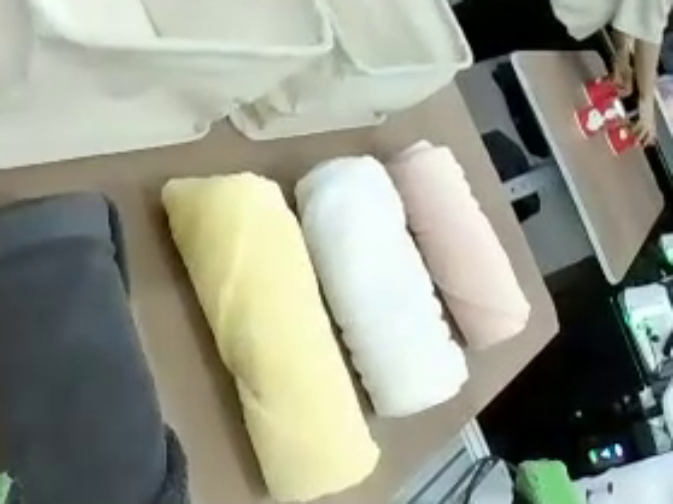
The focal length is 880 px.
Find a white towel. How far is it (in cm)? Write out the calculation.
Position in the image: (379, 285)
Endpoints: (329, 163), (426, 407)
Apparent span = √((426 - 329)² + (407 - 163)²) = 263 px
Real span ≈ 20.4 cm
Depth = focal length × real span / apparent span = 880 × 20.4 / 263 = 68.3 cm
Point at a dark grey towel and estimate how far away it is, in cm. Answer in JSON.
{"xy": [90, 452], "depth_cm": 38.6}
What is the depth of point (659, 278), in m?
2.106
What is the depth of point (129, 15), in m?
0.636
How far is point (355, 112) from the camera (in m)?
0.785
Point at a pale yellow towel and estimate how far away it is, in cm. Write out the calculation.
Position in the image: (235, 223)
Endpoints: (216, 177), (334, 491)
Apparent span = √((334 - 216)² + (491 - 177)²) = 335 px
Real span ≈ 21.2 cm
Depth = focal length × real span / apparent span = 880 × 21.2 / 335 = 55.7 cm
